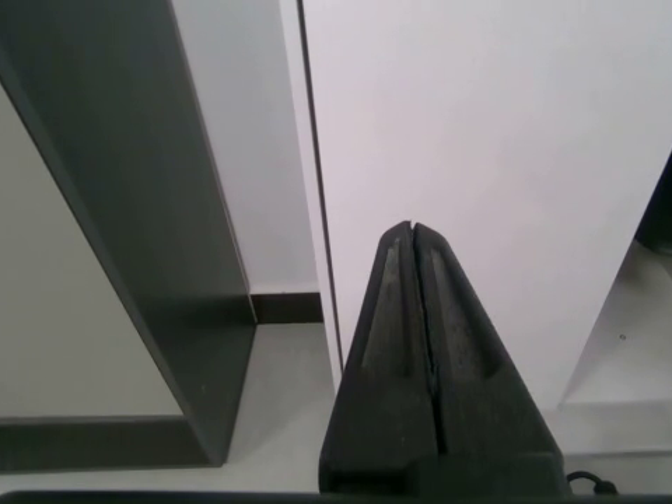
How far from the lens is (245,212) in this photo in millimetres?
639

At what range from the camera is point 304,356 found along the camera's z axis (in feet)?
2.33

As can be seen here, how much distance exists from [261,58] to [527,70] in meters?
0.33

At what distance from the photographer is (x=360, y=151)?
0.30 meters

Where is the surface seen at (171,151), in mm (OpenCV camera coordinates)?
(-167, -102, 483)

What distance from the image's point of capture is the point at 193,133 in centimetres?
53.9

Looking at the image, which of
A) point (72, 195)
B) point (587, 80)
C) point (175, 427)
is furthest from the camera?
point (175, 427)

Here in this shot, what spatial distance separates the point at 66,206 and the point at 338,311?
218 mm

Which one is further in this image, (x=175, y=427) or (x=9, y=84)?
(x=175, y=427)

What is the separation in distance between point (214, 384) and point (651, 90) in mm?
533

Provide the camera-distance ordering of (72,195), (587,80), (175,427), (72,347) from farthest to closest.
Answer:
(175,427)
(72,347)
(72,195)
(587,80)

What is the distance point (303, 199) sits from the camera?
62.1cm

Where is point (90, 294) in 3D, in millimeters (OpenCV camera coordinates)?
(-203, 36, 397)

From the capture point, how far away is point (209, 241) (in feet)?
1.89

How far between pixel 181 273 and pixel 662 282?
0.62 m

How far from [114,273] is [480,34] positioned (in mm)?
322

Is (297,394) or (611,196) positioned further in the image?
(297,394)

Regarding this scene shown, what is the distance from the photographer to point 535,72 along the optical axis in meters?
0.26

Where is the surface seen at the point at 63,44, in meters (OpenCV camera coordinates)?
(-0.184, -0.141, 0.328)

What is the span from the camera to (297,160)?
1.924 feet

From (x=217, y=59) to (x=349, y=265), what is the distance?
0.30 metres

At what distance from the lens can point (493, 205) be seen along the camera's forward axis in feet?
1.06

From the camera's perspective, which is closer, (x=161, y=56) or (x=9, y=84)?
(x=9, y=84)
